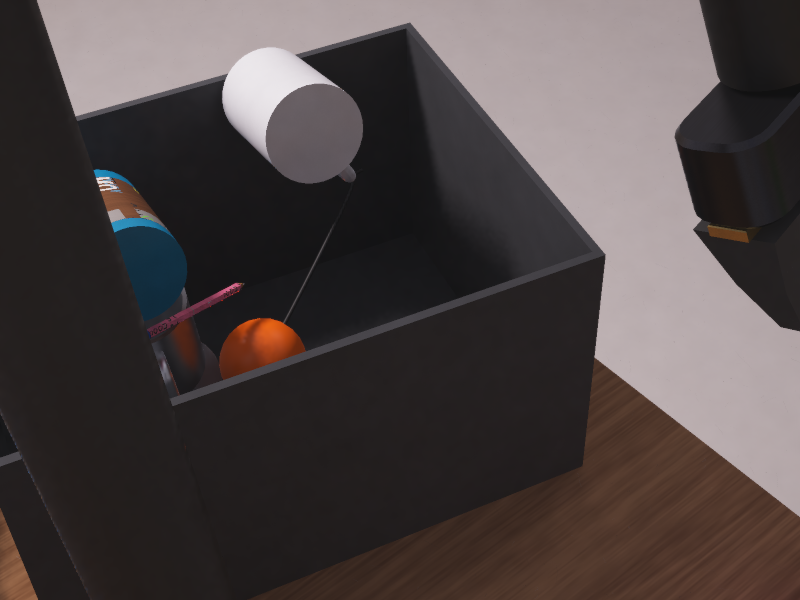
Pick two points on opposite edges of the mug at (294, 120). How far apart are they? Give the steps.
True size ≈ 7.1 cm
Edge pixels: (266, 159), (326, 79)
Apparent size = sqrt((326 - 266)^2 + (159 - 79)^2) = 100 px
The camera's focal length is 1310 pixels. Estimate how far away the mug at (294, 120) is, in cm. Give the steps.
Depth = focal length * true size / apparent size = 1310 * 7.1 / 100 = 93.0 cm
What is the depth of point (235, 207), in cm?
107.9
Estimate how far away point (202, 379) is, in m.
1.00
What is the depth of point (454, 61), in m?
2.48
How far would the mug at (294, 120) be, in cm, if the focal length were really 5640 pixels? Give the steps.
Depth = focal length * true size / apparent size = 5640 * 7.1 / 100 = 400.4 cm
